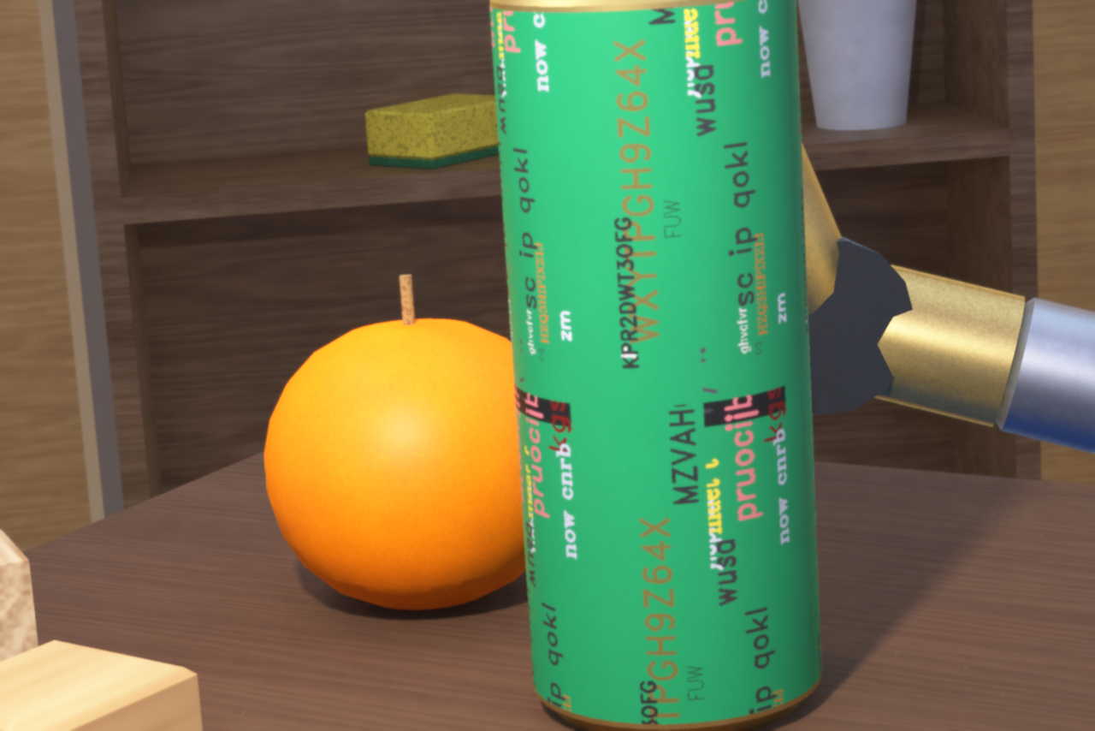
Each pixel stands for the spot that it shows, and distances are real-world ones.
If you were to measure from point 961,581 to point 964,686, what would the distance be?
0.06 meters

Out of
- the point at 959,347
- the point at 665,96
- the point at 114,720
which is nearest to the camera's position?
the point at 114,720

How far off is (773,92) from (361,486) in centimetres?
12.6

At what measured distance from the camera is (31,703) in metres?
0.40

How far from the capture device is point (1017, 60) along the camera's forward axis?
1.65 meters

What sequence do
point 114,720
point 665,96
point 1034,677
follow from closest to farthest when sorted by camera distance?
point 114,720 → point 665,96 → point 1034,677

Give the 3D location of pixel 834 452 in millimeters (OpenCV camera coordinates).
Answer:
(207, 63, 1859)

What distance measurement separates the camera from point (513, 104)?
1.440 feet

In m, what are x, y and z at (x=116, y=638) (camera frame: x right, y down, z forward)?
(-0.089, 0.056, 0.530)

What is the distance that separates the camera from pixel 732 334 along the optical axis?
436 millimetres

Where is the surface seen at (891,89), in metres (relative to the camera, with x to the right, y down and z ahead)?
(0.227, -0.182, 1.697)

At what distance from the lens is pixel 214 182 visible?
1.64m

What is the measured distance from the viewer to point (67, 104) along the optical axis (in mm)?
1907

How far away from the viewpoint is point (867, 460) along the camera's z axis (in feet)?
6.11

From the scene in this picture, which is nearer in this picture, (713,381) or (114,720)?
(114,720)

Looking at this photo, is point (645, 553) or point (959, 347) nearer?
point (645, 553)

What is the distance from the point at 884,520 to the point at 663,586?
0.482 ft

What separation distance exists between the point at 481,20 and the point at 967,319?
980 mm

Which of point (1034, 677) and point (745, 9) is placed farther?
point (1034, 677)

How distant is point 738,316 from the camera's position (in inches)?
17.18

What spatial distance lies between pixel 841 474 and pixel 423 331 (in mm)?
138

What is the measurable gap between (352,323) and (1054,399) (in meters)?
1.02

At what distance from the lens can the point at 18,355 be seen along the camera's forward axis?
273.9cm
